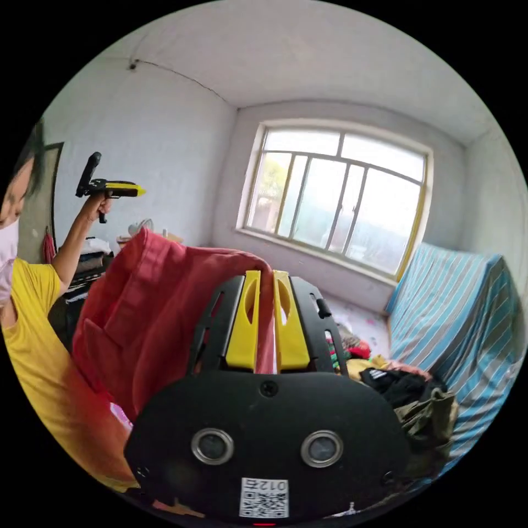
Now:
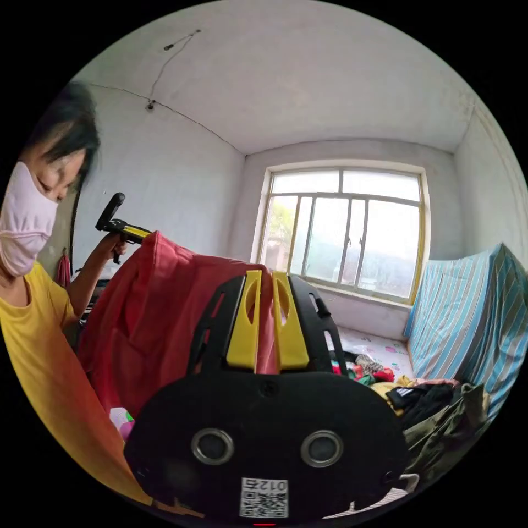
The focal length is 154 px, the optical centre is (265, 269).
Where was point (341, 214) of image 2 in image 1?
[337, 179]
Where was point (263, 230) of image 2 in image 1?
[253, 187]
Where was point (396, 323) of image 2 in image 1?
[379, 297]
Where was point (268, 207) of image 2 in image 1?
[259, 163]
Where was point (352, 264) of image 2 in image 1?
[342, 231]
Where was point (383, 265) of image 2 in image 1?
[374, 236]
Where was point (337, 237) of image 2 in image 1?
[330, 202]
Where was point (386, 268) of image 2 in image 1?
[376, 241]
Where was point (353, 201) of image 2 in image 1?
[351, 167]
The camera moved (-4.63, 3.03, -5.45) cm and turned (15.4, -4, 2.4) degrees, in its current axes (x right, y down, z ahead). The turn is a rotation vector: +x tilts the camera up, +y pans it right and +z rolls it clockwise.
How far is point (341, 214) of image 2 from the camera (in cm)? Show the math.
Match in image 1: (337, 179)
Lens distortion: too large to triangulate
Estimated depth ≈ 190.5 cm
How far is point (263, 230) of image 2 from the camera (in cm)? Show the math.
Match in image 1: (253, 187)
Lens distortion: too large to triangulate
Estimated depth ≈ 256.3 cm
